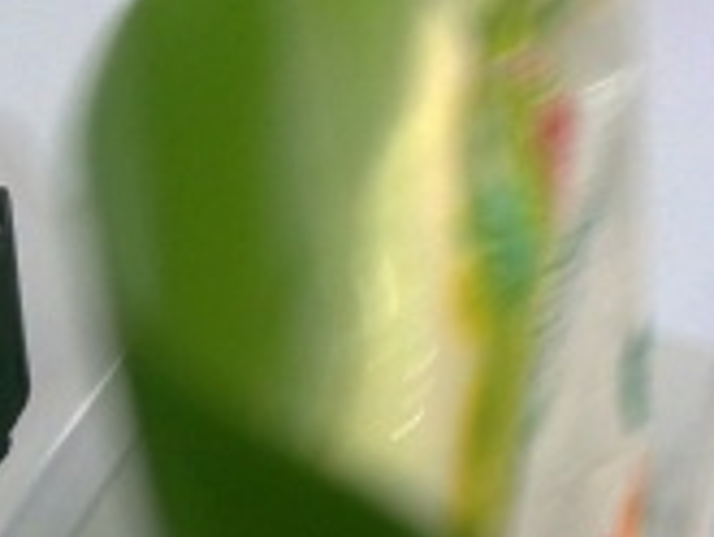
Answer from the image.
3D distance between the bag near (x=408, y=227) and the spot at pixel (x=681, y=474): 20 cm
the bag near (x=408, y=227) distance from lens: 8 cm
3D distance between the spot at pixel (x=365, y=201) and the spot at pixel (x=84, y=409): 21 cm
3D distance between the spot at pixel (x=573, y=62) and the spot at pixel (x=491, y=75): 3 cm
the spot at pixel (x=279, y=41) distance from the spot at pixel (x=357, y=106): 1 cm
the spot at pixel (x=365, y=201) observed depth: 8 cm
the spot at pixel (x=573, y=62) depth (from camera): 12 cm
estimated depth of the spot at pixel (x=84, y=409): 27 cm
